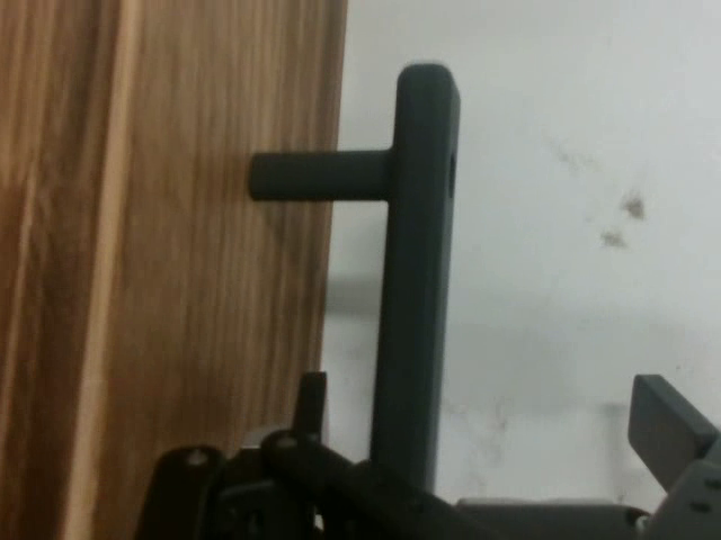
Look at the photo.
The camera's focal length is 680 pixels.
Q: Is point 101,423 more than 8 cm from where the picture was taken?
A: Yes
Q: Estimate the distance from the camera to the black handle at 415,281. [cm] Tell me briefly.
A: 16.4 cm or so.
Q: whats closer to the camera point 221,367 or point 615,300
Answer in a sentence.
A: It looks like point 221,367 is nearer.
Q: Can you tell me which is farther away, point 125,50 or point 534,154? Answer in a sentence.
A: Point 534,154 is more distant.
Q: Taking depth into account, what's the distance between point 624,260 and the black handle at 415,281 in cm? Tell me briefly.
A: 8.9 cm
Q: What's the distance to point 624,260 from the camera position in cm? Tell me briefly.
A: Depth: 21.7 cm.
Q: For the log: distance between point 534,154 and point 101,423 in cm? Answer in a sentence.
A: It comes to 16.1 cm.
